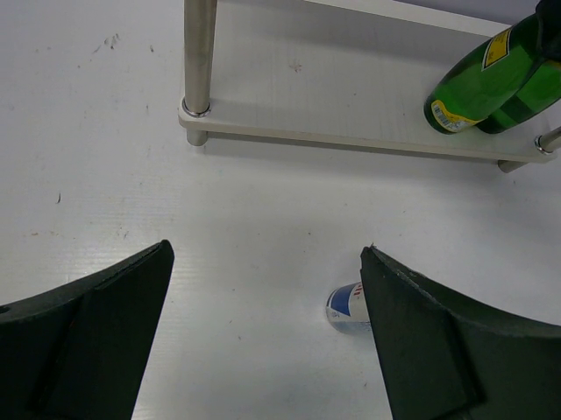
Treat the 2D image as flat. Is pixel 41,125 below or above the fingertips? Above.
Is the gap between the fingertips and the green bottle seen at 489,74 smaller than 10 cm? No.
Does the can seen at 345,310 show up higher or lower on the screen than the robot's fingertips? Lower.
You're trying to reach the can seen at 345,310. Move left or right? Right.
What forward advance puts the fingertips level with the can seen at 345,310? 5.9 cm.
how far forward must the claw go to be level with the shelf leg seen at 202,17 18.5 cm.
